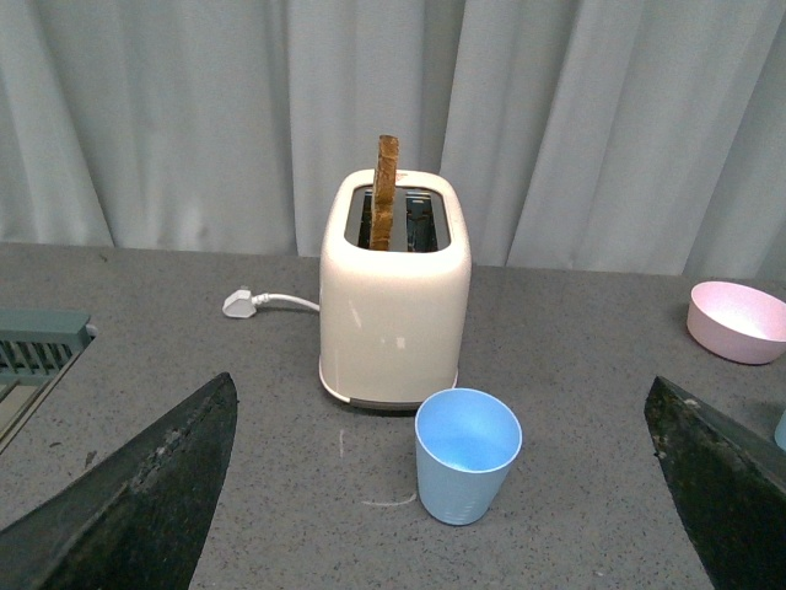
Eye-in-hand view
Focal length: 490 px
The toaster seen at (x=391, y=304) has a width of 12.2 cm.
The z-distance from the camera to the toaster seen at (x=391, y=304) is 39.1 cm.
